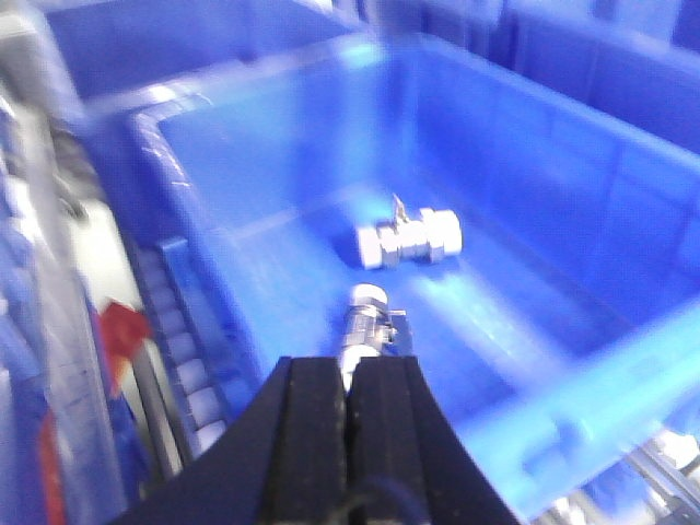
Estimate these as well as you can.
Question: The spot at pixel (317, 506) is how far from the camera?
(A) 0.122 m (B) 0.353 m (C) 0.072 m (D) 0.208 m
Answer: C

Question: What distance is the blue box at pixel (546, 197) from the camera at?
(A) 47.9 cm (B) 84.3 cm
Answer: A

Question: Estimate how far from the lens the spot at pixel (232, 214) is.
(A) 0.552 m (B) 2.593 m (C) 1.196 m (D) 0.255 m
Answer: A

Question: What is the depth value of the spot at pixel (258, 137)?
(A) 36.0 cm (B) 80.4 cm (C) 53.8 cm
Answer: C

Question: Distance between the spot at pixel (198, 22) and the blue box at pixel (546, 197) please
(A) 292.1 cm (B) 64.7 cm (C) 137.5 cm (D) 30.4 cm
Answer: B

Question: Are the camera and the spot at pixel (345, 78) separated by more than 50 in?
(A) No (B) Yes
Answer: A

